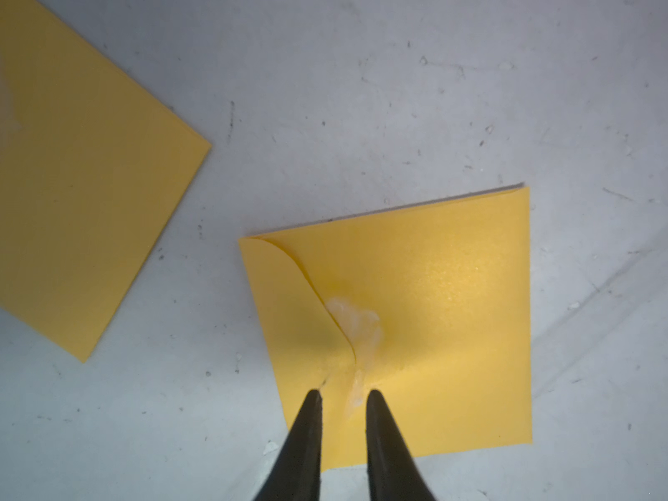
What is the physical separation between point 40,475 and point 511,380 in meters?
0.236

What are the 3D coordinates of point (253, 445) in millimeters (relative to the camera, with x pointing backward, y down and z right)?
(-138, 88, -38)

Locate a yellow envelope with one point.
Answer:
(421, 304)

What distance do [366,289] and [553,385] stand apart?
0.091 metres

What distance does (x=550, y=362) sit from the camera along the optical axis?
0.378 feet

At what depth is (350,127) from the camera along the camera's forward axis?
9.9 centimetres

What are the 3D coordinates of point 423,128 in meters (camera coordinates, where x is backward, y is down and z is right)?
(-0.097, -0.040, 0.032)

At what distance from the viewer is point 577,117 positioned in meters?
0.092

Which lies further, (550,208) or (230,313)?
(230,313)

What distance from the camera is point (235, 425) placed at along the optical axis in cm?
13.6

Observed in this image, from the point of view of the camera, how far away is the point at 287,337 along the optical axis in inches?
4.81

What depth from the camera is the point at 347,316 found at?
11.7 cm

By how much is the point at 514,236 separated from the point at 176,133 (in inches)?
5.10

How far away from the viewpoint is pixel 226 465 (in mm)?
143

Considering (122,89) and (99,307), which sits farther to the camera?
(99,307)

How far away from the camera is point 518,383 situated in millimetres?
118

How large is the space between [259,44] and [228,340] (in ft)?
0.353
